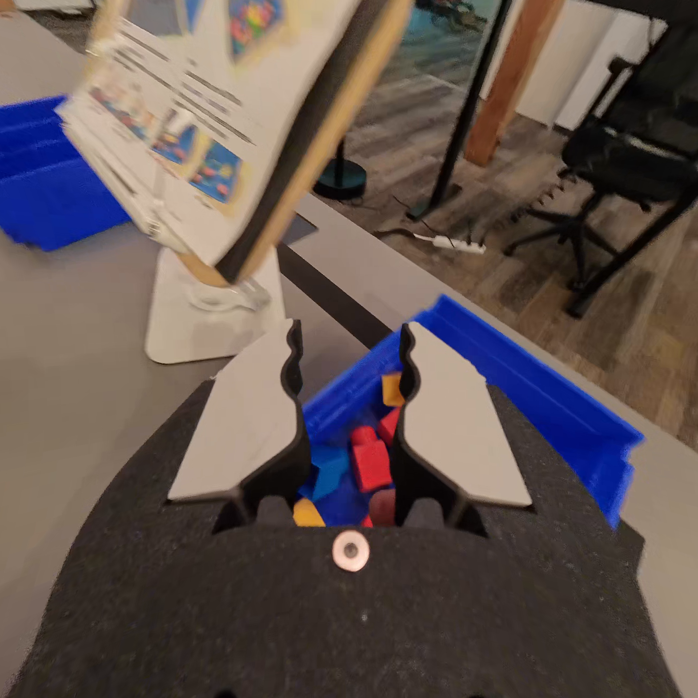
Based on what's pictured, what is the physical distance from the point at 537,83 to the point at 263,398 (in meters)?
4.107

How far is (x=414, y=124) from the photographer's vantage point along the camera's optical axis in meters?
2.617

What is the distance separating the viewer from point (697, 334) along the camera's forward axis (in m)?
1.517

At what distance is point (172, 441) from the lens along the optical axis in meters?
0.071

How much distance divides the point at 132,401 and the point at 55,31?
4.877m

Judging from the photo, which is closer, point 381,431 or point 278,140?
point 278,140

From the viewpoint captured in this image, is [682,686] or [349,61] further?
[682,686]

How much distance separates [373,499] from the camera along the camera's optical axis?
10.51 inches

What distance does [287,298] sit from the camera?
16.73 inches

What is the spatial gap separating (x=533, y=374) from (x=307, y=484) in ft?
0.785

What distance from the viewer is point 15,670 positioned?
8.17 inches

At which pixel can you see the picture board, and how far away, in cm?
(188, 113), 22.5 cm

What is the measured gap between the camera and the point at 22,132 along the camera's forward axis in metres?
0.466

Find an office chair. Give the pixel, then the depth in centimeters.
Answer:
(623, 158), 123.9 centimeters

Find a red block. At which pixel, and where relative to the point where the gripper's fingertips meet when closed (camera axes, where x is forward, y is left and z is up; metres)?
[370, 464], offset (0.138, -0.019, -0.122)

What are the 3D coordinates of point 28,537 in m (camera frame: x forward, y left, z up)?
(0.249, 0.272, -0.160)

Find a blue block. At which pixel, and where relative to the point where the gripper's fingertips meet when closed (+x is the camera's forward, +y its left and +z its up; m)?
(328, 472), offset (0.120, 0.019, -0.121)

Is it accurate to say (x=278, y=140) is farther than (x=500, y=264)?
No

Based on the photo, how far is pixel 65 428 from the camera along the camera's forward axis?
29.8 cm

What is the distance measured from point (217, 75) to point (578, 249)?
1.921m

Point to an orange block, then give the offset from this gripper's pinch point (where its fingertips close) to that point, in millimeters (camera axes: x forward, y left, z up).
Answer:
[390,389], offset (179, -45, -55)

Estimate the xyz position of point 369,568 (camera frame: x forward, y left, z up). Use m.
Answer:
(0.047, -0.003, -0.036)

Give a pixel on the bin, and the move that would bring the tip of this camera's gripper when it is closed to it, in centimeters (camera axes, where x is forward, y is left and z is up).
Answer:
[528, 382], offset (15.1, -17.9, -4.4)
